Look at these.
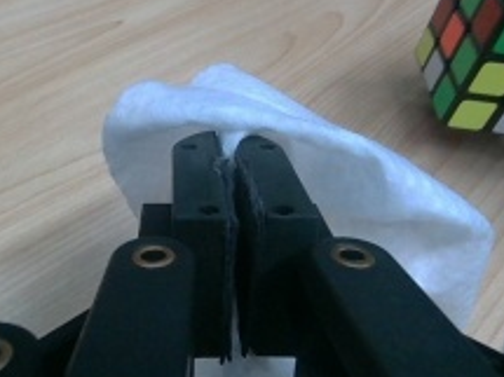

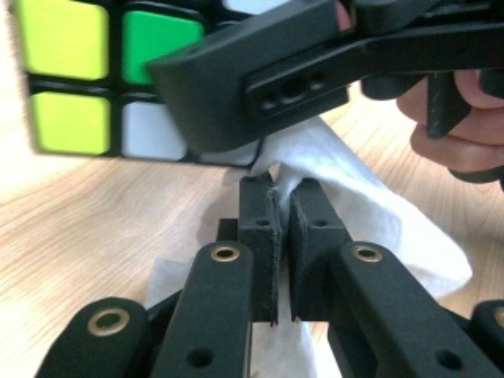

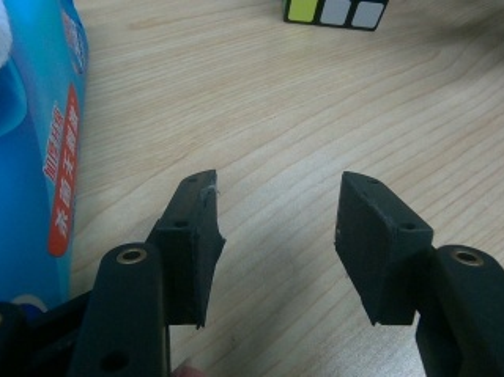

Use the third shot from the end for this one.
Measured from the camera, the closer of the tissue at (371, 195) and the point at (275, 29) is the tissue at (371, 195).
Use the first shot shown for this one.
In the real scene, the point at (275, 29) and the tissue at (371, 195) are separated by 198 millimetres, point to point.
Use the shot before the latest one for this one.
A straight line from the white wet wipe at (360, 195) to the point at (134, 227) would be 115 millimetres long.
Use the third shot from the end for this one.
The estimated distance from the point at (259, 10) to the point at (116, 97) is 113 millimetres.
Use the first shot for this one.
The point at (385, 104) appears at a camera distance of 267 millimetres.
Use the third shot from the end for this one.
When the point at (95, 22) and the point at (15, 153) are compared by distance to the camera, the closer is the point at (15, 153).
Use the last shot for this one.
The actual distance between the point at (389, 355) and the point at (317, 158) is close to 79 millimetres.
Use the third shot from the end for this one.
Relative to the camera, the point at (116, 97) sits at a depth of 228 millimetres.
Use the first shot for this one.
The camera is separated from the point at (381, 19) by 316 millimetres.
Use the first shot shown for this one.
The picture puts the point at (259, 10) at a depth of 295 millimetres.
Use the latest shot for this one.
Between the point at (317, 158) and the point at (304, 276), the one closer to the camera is the point at (304, 276).
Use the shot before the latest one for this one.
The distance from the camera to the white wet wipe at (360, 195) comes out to 118 millimetres.
